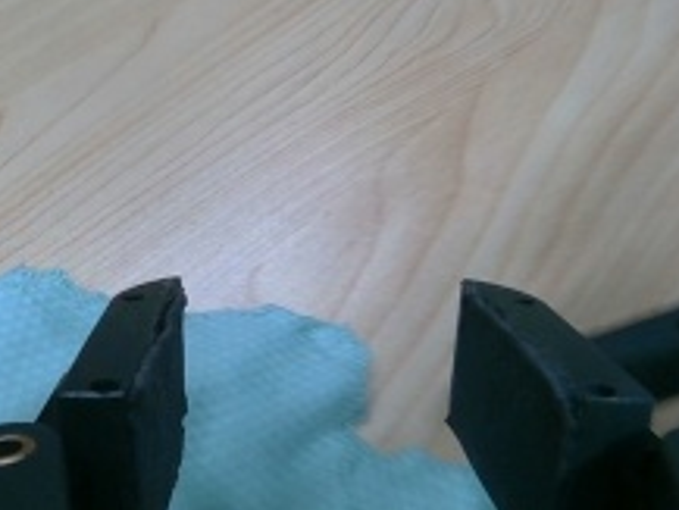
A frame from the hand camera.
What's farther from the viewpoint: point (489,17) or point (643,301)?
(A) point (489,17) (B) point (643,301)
A
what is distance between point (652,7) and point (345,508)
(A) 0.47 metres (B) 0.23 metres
B
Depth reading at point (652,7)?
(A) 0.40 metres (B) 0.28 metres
B
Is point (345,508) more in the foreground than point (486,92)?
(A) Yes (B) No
A
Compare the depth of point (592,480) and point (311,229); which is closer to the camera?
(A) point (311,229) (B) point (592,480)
B
